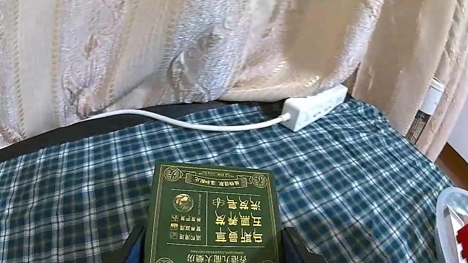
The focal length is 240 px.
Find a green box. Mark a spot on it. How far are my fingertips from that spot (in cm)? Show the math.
Where the fingertips would meet: pixel (212, 229), depth ≈ 13.1 cm
Green box: pixel (213, 236), depth ≈ 10.6 cm
Ahead = object depth - fingertip depth = 10.6 - 13.1 = -2.5 cm
Right of the fingertips ≈ 0.0 cm
Down from the fingertips ≈ -0.3 cm
Total distance = √(ahead² + right² + down²) = √((-2.5)² + 0.0² + (-0.3)²) = 2.5 cm
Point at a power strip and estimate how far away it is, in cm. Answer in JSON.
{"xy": [304, 110], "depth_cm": 33.0}
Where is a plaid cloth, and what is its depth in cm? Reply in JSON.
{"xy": [37, 218], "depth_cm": 20.6}
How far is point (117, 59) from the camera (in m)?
0.277
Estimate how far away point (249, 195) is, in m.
0.121
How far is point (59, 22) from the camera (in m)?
0.215
